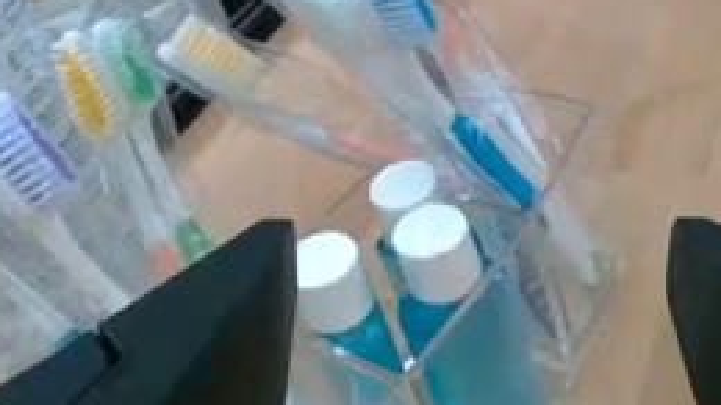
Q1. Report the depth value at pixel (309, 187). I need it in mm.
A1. 459

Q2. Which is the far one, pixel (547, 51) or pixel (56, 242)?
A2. pixel (547, 51)

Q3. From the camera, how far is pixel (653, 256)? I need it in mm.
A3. 353

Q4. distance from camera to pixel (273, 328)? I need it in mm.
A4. 95

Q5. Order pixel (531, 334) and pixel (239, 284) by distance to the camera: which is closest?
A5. pixel (239, 284)

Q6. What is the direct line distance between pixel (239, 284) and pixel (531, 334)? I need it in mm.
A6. 222

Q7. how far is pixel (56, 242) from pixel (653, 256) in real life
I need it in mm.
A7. 230

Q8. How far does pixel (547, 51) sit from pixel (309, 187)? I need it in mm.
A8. 150

